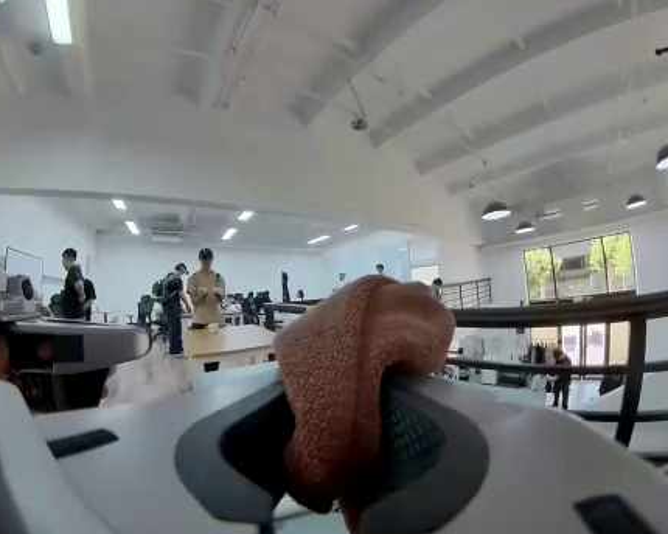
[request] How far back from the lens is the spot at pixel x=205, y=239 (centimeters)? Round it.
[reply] 564 centimeters.
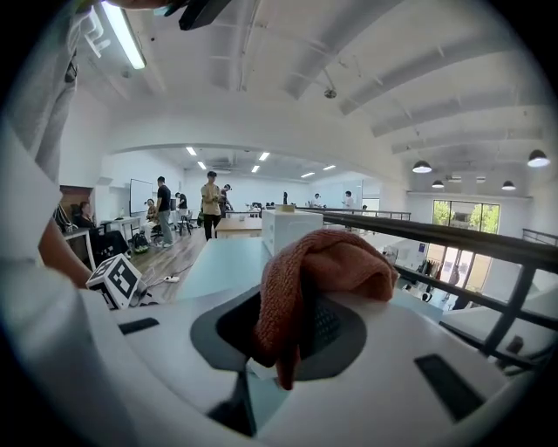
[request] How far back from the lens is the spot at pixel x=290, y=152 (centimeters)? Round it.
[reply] 269 centimeters.
